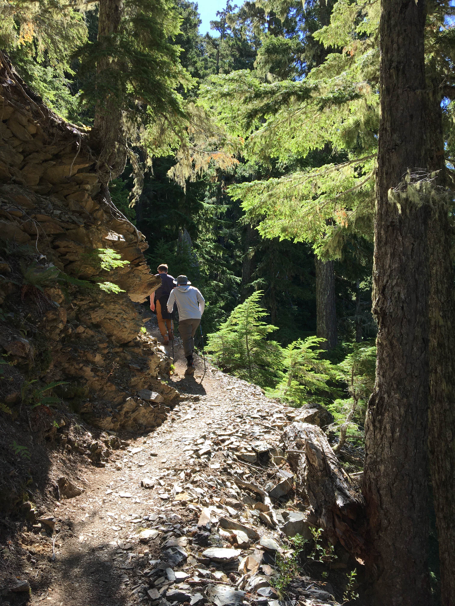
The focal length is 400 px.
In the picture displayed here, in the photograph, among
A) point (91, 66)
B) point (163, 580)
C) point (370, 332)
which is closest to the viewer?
point (163, 580)

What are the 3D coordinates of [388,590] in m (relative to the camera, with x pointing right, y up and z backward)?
(1.75, -3.12, -4.29)

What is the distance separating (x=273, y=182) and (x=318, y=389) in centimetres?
527

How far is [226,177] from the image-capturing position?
23688mm

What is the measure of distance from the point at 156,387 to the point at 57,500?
11.0 ft

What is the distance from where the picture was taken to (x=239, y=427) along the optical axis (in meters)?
6.34

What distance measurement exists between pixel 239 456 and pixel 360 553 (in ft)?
5.94

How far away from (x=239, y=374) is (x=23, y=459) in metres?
7.47

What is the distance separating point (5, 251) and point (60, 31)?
5872mm

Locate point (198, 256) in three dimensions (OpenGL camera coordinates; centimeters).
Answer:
(-153, 249, -2103)

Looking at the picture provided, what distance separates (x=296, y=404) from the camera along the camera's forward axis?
8.51m

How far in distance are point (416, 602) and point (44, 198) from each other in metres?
7.35

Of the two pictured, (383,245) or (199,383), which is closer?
(383,245)

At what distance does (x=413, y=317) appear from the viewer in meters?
4.57

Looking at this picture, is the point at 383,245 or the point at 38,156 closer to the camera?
the point at 383,245

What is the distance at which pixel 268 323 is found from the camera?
68.5 feet

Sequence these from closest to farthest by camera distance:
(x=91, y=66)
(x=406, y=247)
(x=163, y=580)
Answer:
(x=163, y=580) < (x=406, y=247) < (x=91, y=66)

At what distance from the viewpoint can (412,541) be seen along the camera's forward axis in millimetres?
4363

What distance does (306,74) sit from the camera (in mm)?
14297

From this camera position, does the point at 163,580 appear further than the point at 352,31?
No

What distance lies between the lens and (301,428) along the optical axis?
5.57 meters

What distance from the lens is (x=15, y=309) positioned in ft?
15.7

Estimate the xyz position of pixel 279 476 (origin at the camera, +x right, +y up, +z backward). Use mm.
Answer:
(697, -2323, -5297)
